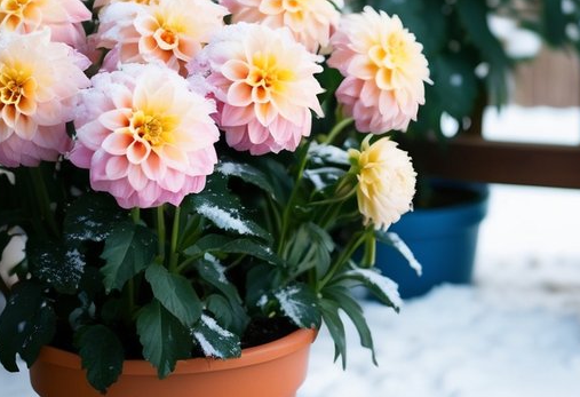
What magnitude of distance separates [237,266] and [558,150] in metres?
1.19

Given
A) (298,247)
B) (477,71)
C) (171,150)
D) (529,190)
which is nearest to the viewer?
(171,150)

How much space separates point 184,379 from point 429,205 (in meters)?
1.17

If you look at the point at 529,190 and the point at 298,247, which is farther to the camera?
the point at 529,190

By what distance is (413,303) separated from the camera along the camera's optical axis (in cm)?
269

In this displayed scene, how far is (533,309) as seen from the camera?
8.82 ft

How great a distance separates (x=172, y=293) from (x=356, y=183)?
0.27 m

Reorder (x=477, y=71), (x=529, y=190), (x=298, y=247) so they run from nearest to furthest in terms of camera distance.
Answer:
(x=298, y=247) < (x=477, y=71) < (x=529, y=190)

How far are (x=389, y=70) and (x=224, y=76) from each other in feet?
0.71

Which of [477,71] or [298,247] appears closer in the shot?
[298,247]

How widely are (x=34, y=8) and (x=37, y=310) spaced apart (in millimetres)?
364

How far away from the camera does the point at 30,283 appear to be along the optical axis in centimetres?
172

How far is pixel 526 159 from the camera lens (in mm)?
2882

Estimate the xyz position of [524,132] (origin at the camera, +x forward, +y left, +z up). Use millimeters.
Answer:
(4510, -761, 215)

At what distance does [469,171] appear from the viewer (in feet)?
9.55

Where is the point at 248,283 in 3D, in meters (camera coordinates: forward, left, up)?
(1.77, 0.05, -0.11)

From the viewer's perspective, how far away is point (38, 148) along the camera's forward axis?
5.31ft

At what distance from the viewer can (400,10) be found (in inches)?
100

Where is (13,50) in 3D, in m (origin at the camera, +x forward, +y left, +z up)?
(1.58, 0.31, 0.16)

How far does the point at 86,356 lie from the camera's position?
1.67 m

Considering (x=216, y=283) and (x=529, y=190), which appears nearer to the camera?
(x=216, y=283)

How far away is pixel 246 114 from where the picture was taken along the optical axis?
160 centimetres

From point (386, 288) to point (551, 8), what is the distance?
0.98 meters
